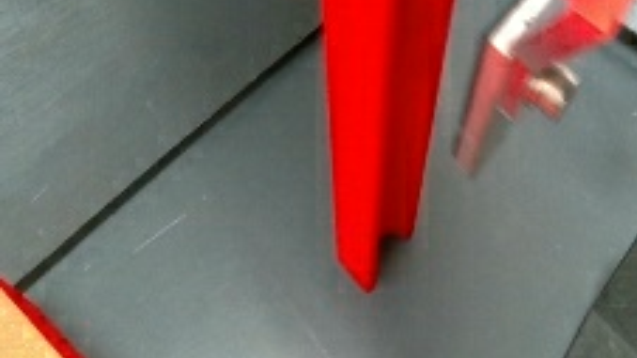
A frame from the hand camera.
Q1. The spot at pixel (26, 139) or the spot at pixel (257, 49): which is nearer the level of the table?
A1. It's the spot at pixel (257, 49).

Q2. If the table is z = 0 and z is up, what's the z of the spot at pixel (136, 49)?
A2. Its height is 43 millimetres.

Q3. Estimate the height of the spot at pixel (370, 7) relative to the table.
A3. Its height is 139 millimetres.

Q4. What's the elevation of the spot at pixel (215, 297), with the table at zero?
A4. Its height is 0 millimetres.

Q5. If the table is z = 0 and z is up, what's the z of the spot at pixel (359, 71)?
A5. It's 118 millimetres up.

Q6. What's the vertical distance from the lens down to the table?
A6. The camera is at 215 millimetres.

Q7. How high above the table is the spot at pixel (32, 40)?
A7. It's 63 millimetres up.

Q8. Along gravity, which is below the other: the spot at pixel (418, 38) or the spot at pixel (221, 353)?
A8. The spot at pixel (221, 353) is lower.

